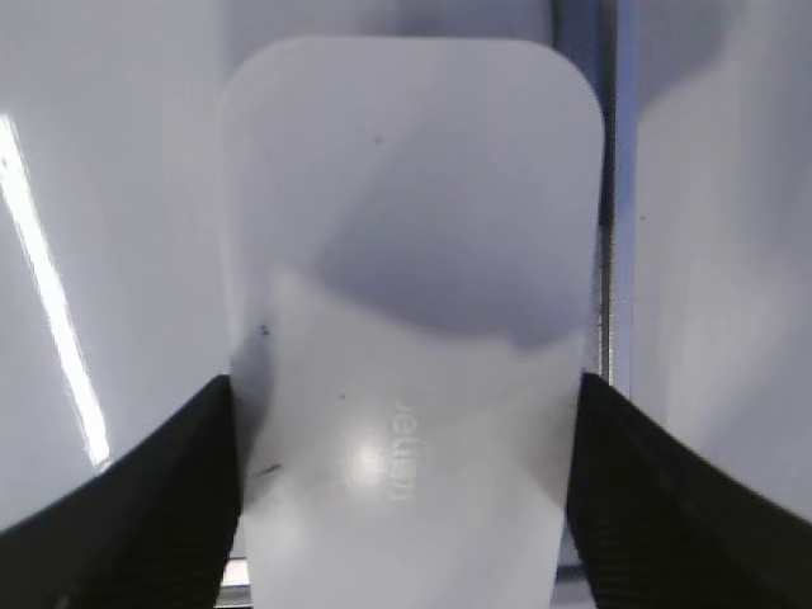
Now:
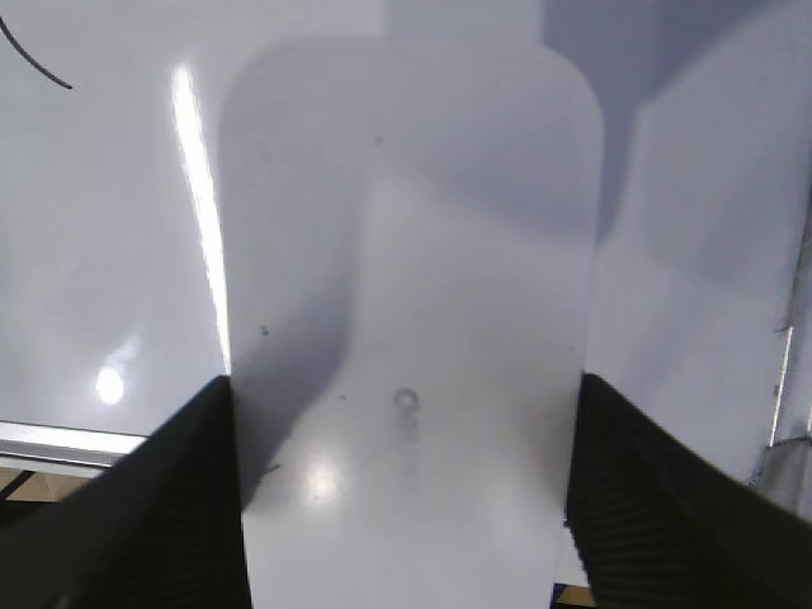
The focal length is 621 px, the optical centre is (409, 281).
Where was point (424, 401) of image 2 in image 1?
moved
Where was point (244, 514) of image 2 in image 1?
moved
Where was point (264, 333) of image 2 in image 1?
moved
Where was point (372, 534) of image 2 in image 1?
out of view
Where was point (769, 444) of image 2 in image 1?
hidden
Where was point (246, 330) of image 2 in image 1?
moved
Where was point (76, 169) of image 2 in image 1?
out of view
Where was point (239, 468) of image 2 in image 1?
on the gripper
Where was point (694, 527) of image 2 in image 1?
on the gripper
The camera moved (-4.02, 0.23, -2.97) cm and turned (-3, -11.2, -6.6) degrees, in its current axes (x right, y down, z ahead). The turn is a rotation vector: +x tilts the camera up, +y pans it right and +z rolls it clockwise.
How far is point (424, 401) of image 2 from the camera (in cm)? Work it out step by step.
Match in image 1: it moved, so can't triangulate
Depth: about 11.2 cm
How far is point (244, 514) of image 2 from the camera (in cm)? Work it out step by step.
Match in image 1: it moved, so can't triangulate
Depth: about 11.7 cm
